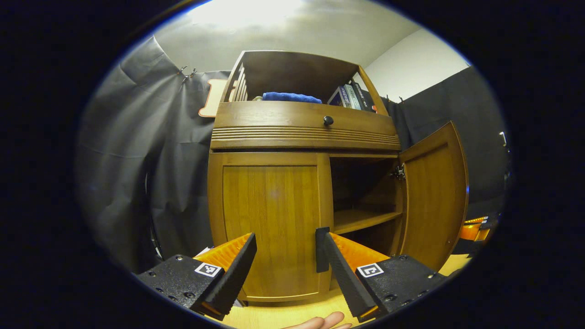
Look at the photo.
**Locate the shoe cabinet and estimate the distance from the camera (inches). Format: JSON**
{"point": [301, 137], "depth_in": 13}

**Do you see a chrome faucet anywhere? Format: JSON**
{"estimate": false}

